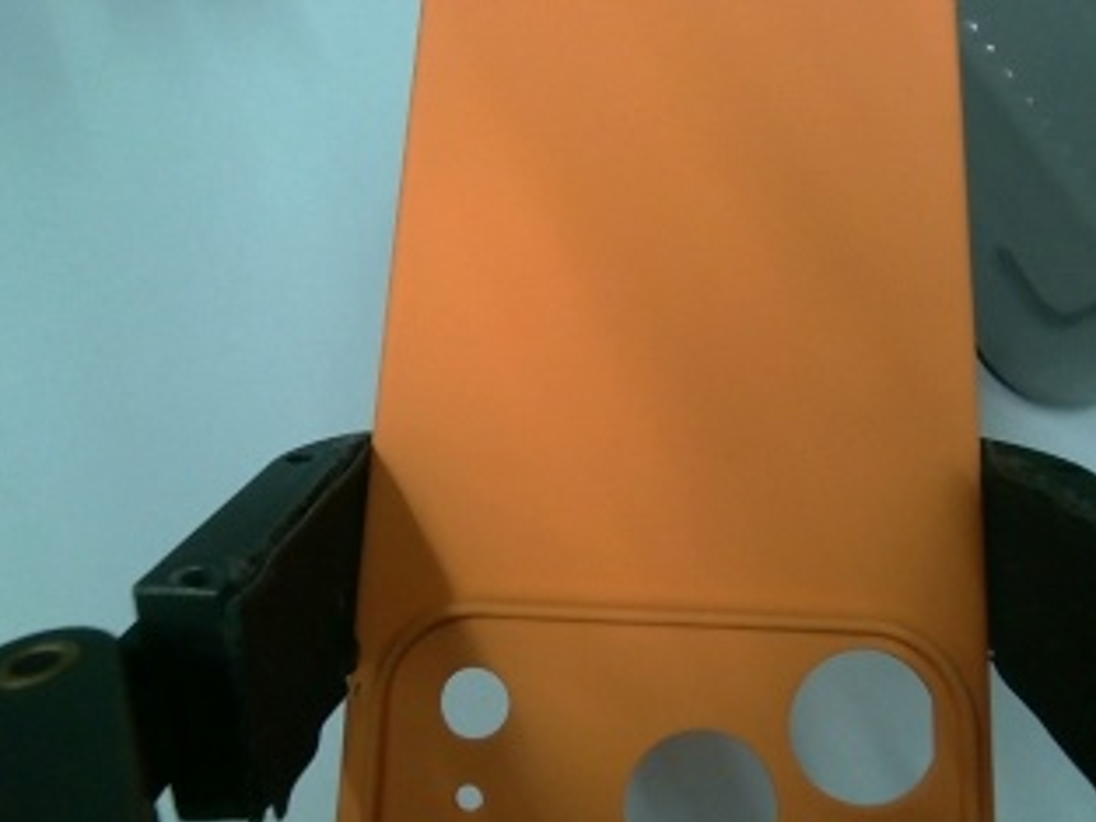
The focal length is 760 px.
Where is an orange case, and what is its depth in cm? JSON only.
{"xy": [677, 480], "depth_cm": 8.1}
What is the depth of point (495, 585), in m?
0.079
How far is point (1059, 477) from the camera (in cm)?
7.5
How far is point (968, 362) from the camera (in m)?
0.084
